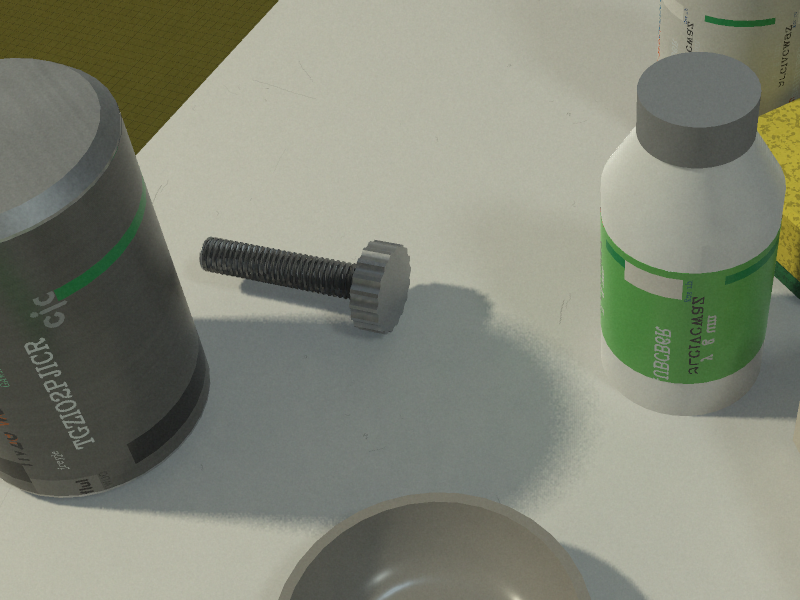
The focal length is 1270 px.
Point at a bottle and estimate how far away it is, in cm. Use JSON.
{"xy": [689, 238], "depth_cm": 32.1}
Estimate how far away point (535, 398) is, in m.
0.383
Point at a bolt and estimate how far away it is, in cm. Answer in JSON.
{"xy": [360, 282], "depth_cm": 38.9}
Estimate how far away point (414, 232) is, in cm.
43.8
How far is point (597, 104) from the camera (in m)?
0.473
